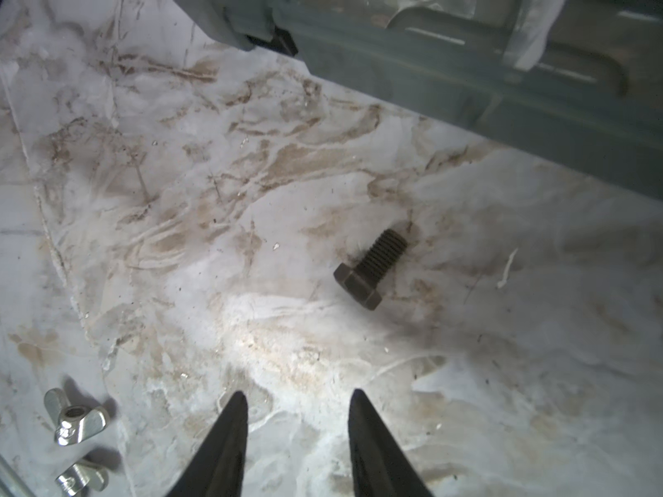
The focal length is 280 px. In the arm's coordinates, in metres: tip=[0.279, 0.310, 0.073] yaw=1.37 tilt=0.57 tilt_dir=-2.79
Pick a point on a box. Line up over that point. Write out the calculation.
Box: pixel (467, 73)
Spot straight below the gripper: (333, 350)
Offset right in the picture ≈ 0.051 m
Offset up in the picture ≈ 0.100 m
Picture right, in the arm's axes = (cos(yaw), sin(yaw)) = (cos(1.37), sin(1.37)) = (0.199, 0.980)
Picture up, in the arm's axes = (-sin(yaw), cos(yaw)) = (-0.980, 0.199)
Move = offset right × picture right + offset up × picture up = 0.051 × (0.199, 0.980) + 0.100 × (-0.980, 0.199) = (-0.088, 0.070) m
New position = tip + move = (0.279, 0.310) + (-0.088, 0.070) = (0.191, 0.380) m
Distance to move = √((-0.088)² + 0.070²) = 0.112 m
Lined up before the move (within 0.02 m)? 0.112 ≥ 0.02, so no
